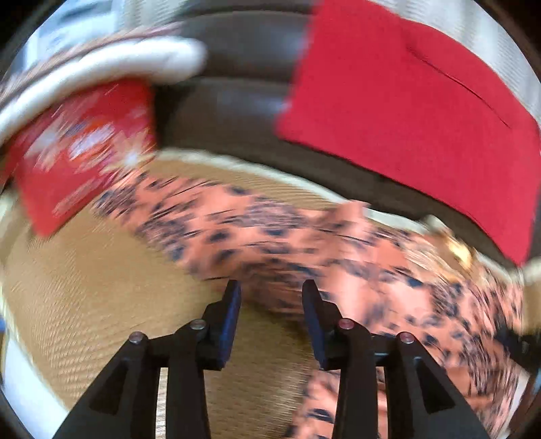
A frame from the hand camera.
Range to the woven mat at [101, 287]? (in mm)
168 mm

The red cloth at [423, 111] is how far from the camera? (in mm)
286 mm

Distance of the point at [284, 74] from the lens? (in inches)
13.3 in

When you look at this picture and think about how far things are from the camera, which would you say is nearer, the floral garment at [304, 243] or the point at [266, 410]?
The point at [266, 410]

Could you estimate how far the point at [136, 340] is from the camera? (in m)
0.061 m

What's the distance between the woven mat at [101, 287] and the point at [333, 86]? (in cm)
48.2 cm

